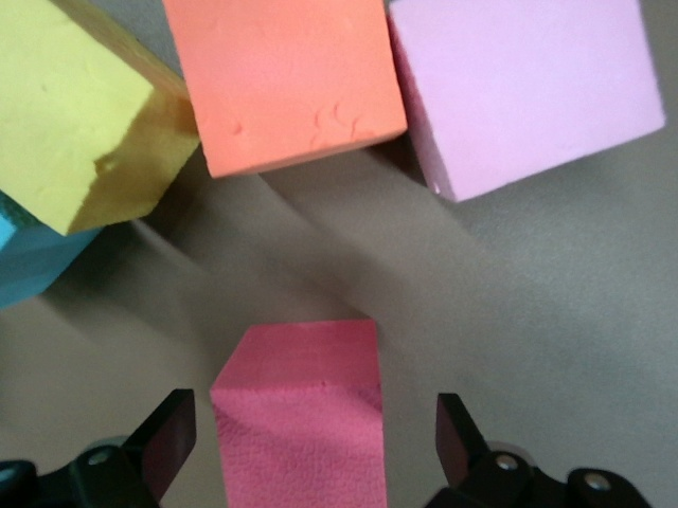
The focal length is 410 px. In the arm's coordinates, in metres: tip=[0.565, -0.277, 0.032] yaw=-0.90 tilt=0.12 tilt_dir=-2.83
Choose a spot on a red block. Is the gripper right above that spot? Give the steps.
Red block: pixel (302, 413)
Going straight down, the gripper lands at: (316, 413)
Gap right in the picture ≈ -0.002 m
Gap up in the picture ≈ 0.012 m
Picture right, in the arm's axes = (cos(yaw), sin(yaw)) = (cos(-0.90), sin(-0.90)) = (0.622, -0.783)
Picture up, in the arm's axes = (-sin(yaw), cos(yaw)) = (0.783, 0.622)
Move = gap right × picture right + gap up × picture up = -0.002 × (0.622, -0.783) + 0.012 × (0.783, 0.622) = (0.008, 0.009) m
New position = tip + move = (0.565, -0.277) + (0.008, 0.009) = (0.573, -0.268) m
Distance to move = √(0.008² + 0.009²) = 0.012 m
Lined up (within 0.02 m)? 0.012 < 0.02, so yes
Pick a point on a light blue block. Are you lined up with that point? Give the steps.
Light blue block: pixel (27, 265)
Going straight down, the gripper lands at: (316, 413)
Gap right in the picture ≈ -0.113 m
Gap up in the picture ≈ 0.060 m
Picture right, in the arm's axes = (cos(yaw), sin(yaw)) = (cos(-0.90), sin(-0.90)) = (0.622, -0.783)
Picture up, in the arm's axes = (-sin(yaw), cos(yaw)) = (0.783, 0.622)
Move = gap right × picture right + gap up × picture up = -0.113 × (0.622, -0.783) + 0.060 × (0.783, 0.622) = (-0.023, 0.126) m
New position = tip + move = (0.565, -0.277) + (-0.023, 0.126) = (0.542, -0.151) m
Distance to move = √((-0.023)² + 0.126²) = 0.128 m
Lined up (within 0.02 m)? 0.128 ≥ 0.02, so no
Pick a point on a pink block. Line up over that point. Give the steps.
Pink block: pixel (523, 90)
Going straight down, the gripper lands at: (316, 413)
Gap right in the picture ≈ 0.065 m
Gap up in the picture ≈ 0.116 m
Picture right, in the arm's axes = (cos(yaw), sin(yaw)) = (cos(-0.90), sin(-0.90)) = (0.622, -0.783)
Picture up, in the arm's axes = (-sin(yaw), cos(yaw)) = (0.783, 0.622)
Move = gap right × picture right + gap up × picture up = 0.065 × (0.622, -0.783) + 0.116 × (0.783, 0.622) = (0.131, 0.021) m
New position = tip + move = (0.565, -0.277) + (0.131, 0.021) = (0.696, -0.256) m
Distance to move = √(0.131² + 0.021²) = 0.133 m
Lined up before moving (within 0.02 m)? 0.133 ≥ 0.02, so no
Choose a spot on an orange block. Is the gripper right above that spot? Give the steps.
Orange block: pixel (286, 79)
Going straight down, the gripper lands at: (316, 413)
Gap right in the picture ≈ -0.003 m
Gap up in the picture ≈ 0.121 m
Picture right, in the arm's axes = (cos(yaw), sin(yaw)) = (cos(-0.90), sin(-0.90)) = (0.622, -0.783)
Picture up, in the arm's axes = (-sin(yaw), cos(yaw)) = (0.783, 0.622)
Move = gap right × picture right + gap up × picture up = -0.003 × (0.622, -0.783) + 0.121 × (0.783, 0.622) = (0.093, 0.078) m
New position = tip + move = (0.565, -0.277) + (0.093, 0.078) = (0.658, -0.199) m
Distance to move = √(0.093² + 0.078²) = 0.121 m
Lined up (within 0.02 m)? 0.121 ≥ 0.02, so no
